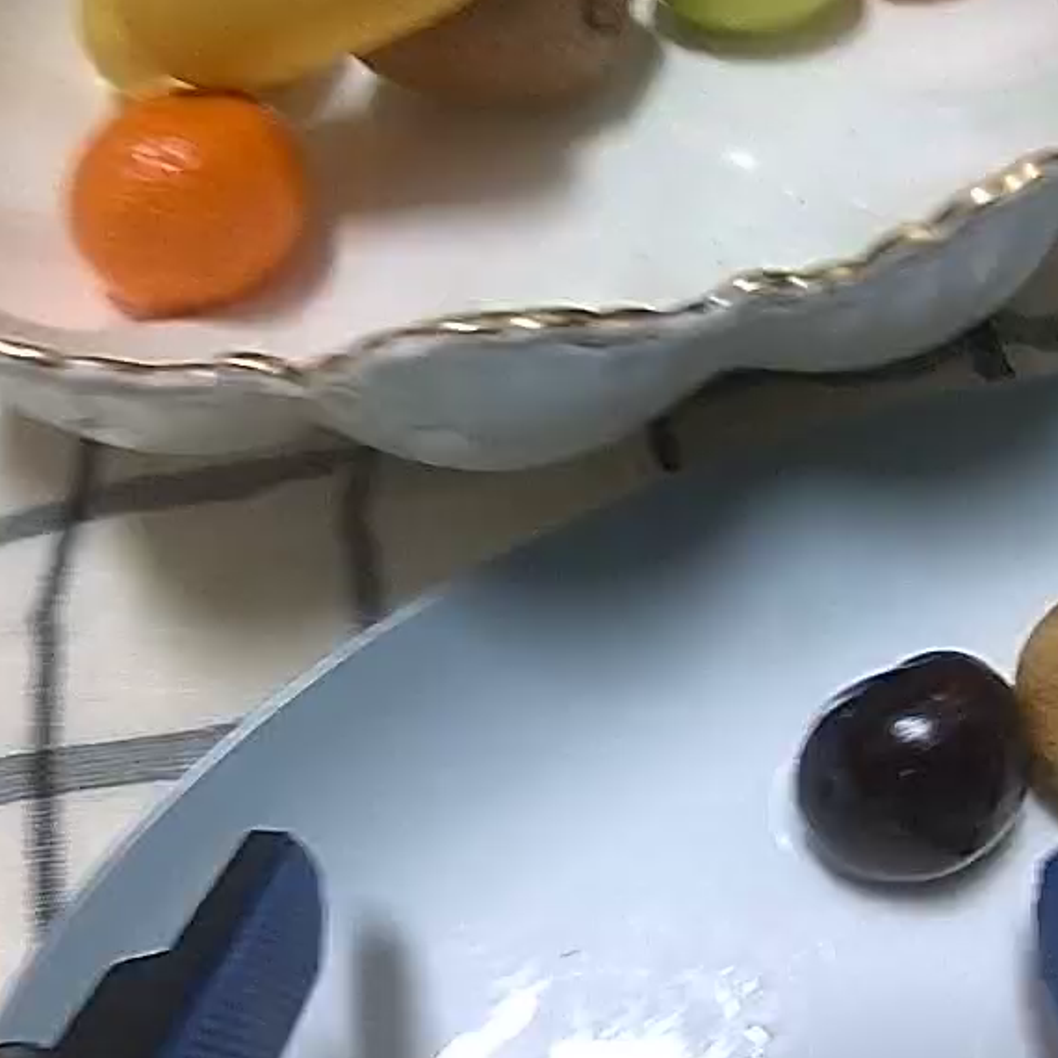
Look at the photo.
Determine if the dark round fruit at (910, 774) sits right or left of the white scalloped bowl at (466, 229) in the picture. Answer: Right
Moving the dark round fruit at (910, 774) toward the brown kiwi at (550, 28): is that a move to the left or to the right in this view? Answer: Left
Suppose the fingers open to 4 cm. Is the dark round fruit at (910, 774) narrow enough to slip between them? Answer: Yep
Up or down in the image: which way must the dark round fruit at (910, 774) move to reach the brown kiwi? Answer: Up
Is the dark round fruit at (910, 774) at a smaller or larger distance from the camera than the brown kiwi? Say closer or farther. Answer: Closer
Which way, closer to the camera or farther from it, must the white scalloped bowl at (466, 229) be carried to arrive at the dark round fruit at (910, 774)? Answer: Closer
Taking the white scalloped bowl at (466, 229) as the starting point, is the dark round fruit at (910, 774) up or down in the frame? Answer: Down
